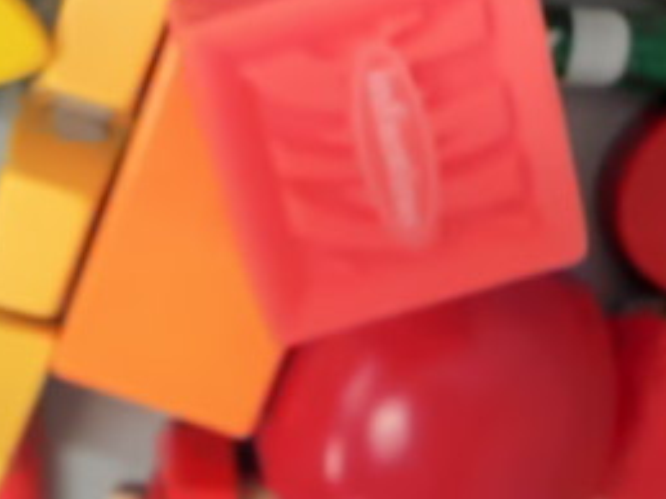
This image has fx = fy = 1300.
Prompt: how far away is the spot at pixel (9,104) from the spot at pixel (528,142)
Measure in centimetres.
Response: roughly 15 cm

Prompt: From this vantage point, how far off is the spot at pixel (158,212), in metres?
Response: Somewhere near 0.26 m.

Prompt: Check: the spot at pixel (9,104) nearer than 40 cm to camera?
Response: Yes.

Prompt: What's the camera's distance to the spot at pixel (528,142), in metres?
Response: The depth is 0.21 m.

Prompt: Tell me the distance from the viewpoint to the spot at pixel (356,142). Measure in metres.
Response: Roughly 0.21 m.

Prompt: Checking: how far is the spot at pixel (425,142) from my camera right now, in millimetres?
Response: The spot at pixel (425,142) sits about 207 mm away.

